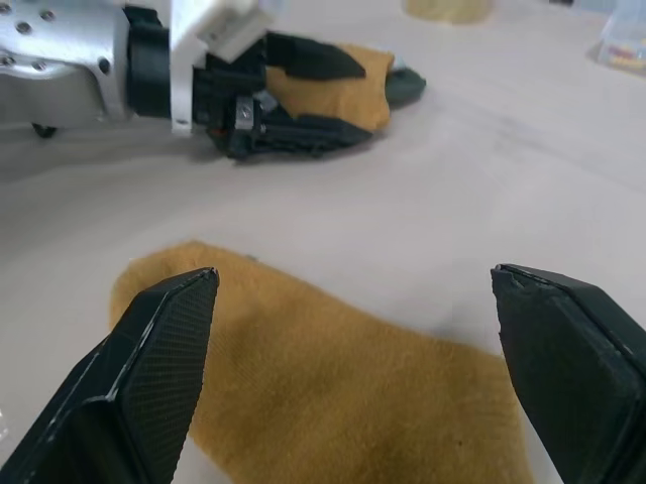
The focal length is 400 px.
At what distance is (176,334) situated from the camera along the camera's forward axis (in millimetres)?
75

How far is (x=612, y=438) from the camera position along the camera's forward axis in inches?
2.33

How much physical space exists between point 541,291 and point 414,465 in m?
0.068

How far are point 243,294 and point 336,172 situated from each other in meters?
0.111

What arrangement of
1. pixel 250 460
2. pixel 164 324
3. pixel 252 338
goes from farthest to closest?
1. pixel 252 338
2. pixel 250 460
3. pixel 164 324

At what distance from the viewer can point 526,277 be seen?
0.086m

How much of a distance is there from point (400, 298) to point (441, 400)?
49 millimetres

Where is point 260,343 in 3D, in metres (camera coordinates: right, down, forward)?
(-0.021, 0.037, 0.144)

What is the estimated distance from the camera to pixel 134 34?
0.194 metres

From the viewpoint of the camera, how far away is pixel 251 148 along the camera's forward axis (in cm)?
23.2

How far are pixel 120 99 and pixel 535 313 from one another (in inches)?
8.13

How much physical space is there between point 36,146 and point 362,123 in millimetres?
206

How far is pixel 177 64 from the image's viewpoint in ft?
0.611

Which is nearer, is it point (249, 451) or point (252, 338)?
point (249, 451)

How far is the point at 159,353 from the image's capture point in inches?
2.68

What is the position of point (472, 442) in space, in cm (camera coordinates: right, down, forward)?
(4.7, 6.1, 11.9)

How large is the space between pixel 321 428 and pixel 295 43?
0.717 feet

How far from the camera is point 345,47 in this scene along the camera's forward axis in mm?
286

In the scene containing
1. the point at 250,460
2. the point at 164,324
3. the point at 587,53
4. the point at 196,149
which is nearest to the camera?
the point at 164,324

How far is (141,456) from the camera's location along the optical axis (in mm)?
61

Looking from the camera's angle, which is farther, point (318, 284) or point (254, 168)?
point (254, 168)

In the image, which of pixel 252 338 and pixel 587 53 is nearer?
pixel 252 338

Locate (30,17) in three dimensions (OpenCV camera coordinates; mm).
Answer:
(-129, -101, 176)
